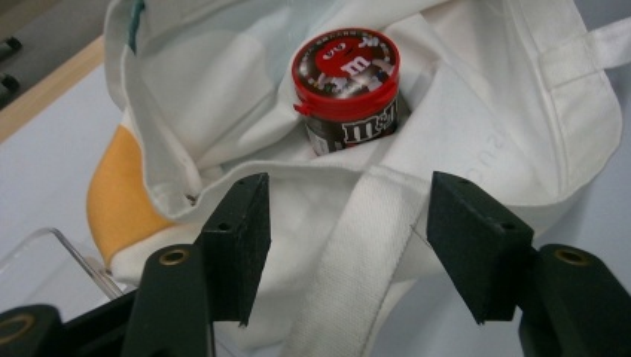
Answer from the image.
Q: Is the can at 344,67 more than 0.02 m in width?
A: Yes
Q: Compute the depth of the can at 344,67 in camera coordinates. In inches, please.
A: The camera is 7.2 in from the can at 344,67.
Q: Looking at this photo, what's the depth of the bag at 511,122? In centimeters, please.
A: The bag at 511,122 sits about 21.4 cm away.
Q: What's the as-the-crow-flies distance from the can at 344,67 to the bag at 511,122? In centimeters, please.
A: Estimated: 12.2 cm.
